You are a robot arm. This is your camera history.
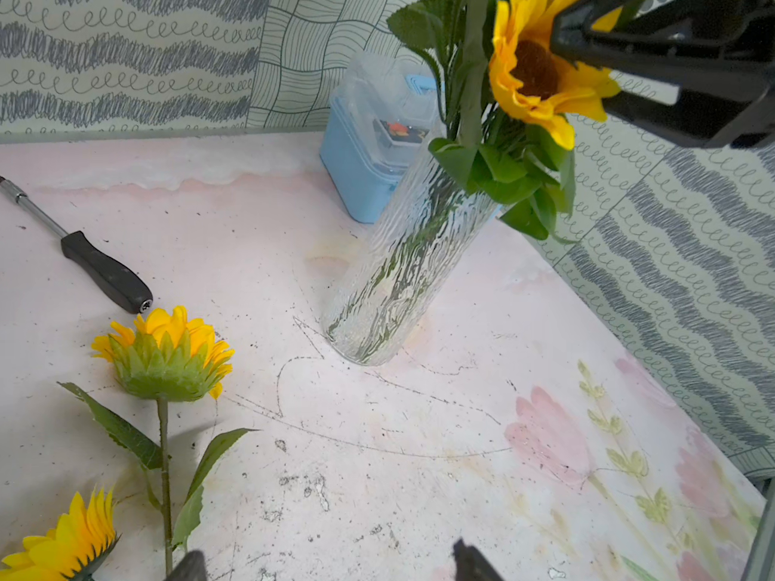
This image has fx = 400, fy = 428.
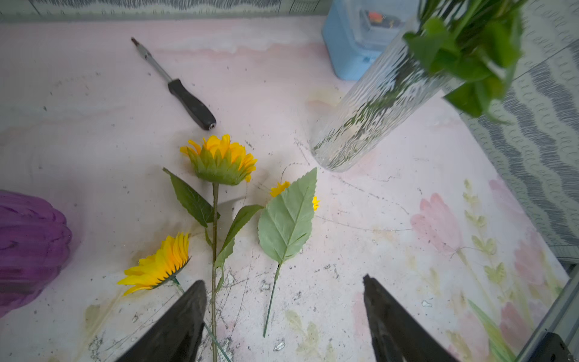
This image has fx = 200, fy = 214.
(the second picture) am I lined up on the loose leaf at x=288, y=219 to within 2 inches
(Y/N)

N.

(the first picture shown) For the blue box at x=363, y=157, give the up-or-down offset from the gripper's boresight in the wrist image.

Up: 2.3 inches.

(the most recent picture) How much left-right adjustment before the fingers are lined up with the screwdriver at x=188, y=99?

Left: 5.4 inches.

